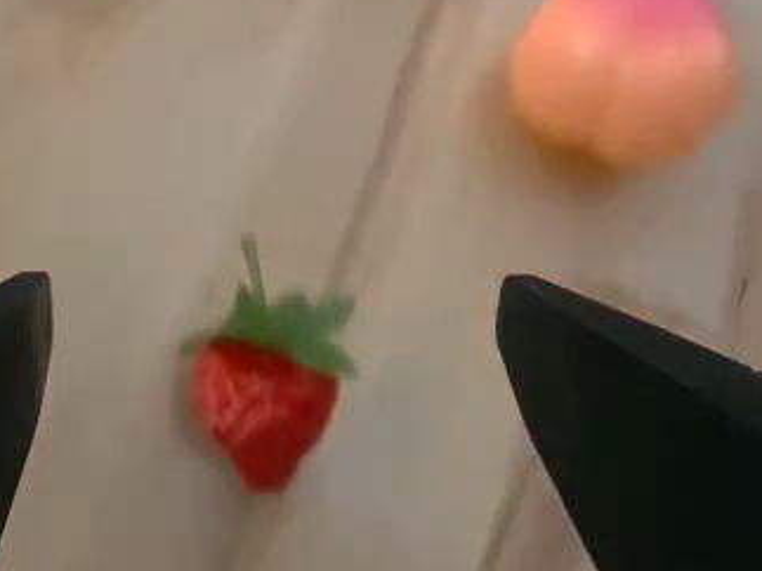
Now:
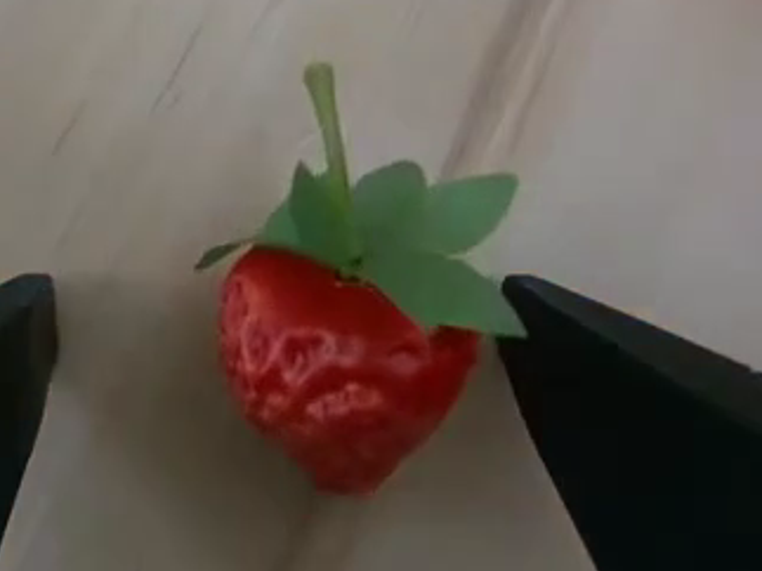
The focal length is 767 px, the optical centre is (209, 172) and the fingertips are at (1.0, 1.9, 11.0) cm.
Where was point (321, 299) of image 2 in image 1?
[251, 362]
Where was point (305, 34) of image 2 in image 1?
[239, 219]
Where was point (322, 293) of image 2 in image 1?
[251, 359]
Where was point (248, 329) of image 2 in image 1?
[212, 379]
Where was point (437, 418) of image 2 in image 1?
[320, 426]
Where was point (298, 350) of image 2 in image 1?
[240, 387]
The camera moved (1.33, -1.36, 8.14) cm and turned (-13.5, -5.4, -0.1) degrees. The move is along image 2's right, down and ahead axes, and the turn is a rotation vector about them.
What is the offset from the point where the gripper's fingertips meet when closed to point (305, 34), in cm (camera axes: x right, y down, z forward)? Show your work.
Same point in image 1: (239, 219)
Lens distortion: small, but the parallax is too slight for a reliable depth
Estimated depth: about 13.8 cm
Right of the camera = (x - centre x) * depth / focal length = (305 - 209) * 13.8 / 767 = 1.7 cm
Down from the camera = (y - centre y) * depth / focal length = (34 - 172) * 13.8 / 767 = -2.5 cm
From the fingertips = (right, down, depth) - fingertips = (1.7, -2.5, 13.8) - (1.0, 1.9, 11.0) = (0.7, -4.4, 2.8) cm
Between the fingers? no
